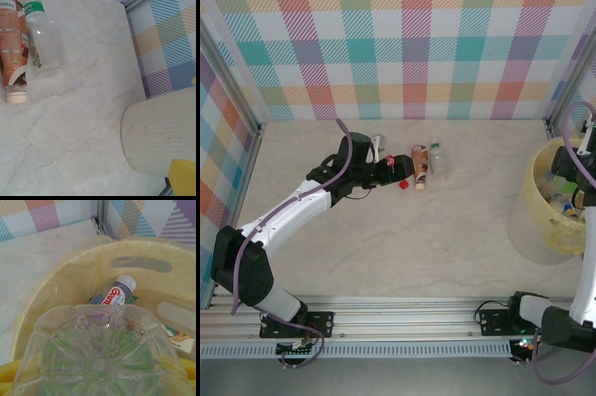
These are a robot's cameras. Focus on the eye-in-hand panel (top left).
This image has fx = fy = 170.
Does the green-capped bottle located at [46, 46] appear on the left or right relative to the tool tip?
Left, as far as I can tell.
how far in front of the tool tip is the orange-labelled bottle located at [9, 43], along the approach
20.2 centimetres.
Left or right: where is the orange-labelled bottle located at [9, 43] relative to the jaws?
The answer is left.
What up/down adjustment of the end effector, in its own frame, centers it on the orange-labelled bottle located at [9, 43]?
Shift 4.3 centimetres up to line up.
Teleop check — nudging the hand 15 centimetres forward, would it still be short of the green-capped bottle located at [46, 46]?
Yes
